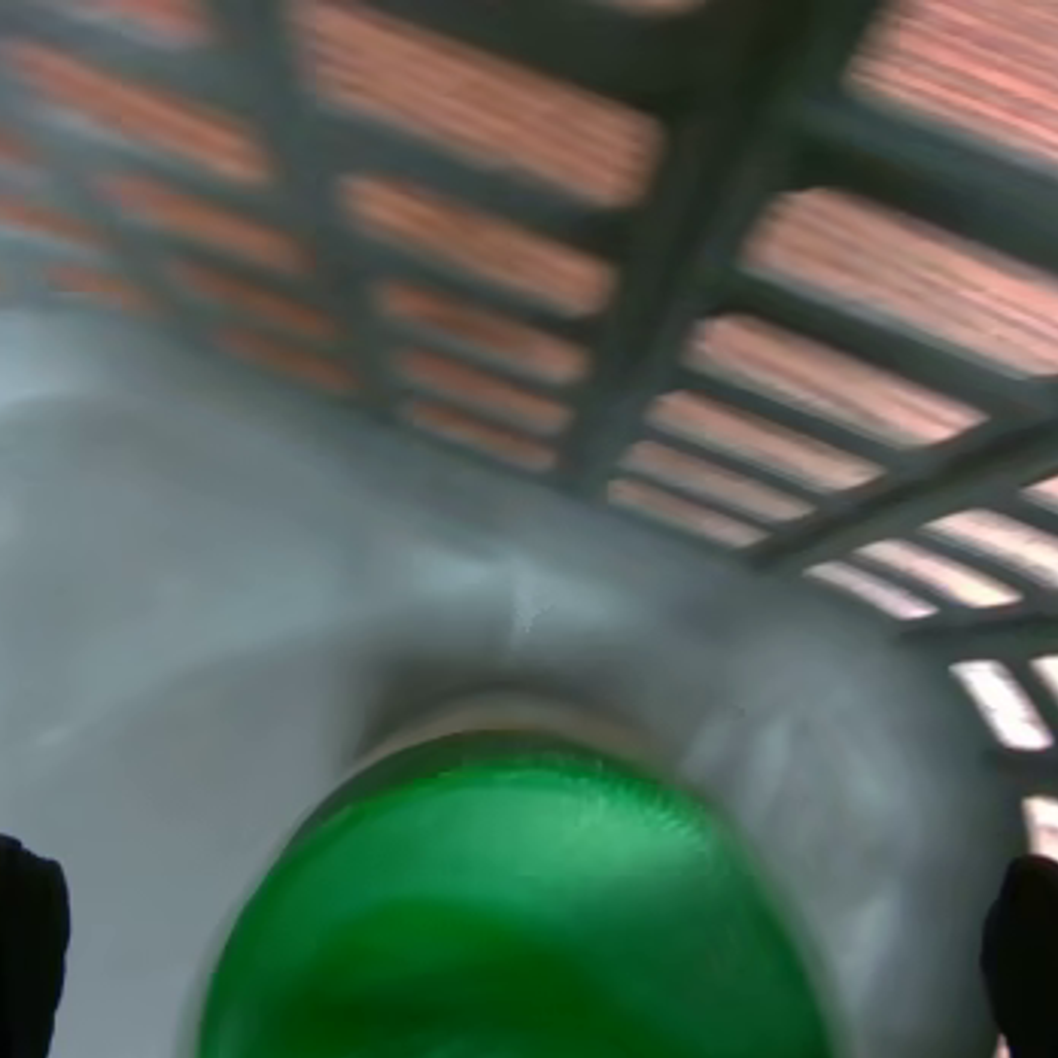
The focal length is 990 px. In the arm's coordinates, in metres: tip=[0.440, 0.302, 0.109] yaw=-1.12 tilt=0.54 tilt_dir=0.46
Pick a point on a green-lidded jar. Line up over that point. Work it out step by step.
Green-lidded jar: pixel (515, 925)
Going straight down, the gripper lands at: (503, 896)
Error right in the picture ≈ 0.002 m
Error up in the picture ≈ -0.003 m
Picture right, in the arm's axes = (cos(yaw), sin(yaw)) = (cos(-1.12), sin(-1.12)) = (0.436, -0.900)
Picture up, in the arm's axes = (-sin(yaw), cos(yaw)) = (0.900, 0.436)
Move = error right * picture right + error up * picture up = 0.002 * (0.436, -0.900) + (-0.003) * (0.900, 0.436) = (-0.002, -0.003) m
Goal = tip + move = (0.440, 0.302) + (-0.002, -0.003) = (0.438, 0.299) m
Length of the move = sqrt((-0.002)^2 + (-0.003)^2) = 0.004 m
Lined up before moving (within 0.02 m)? 0.004 < 0.02, so yes
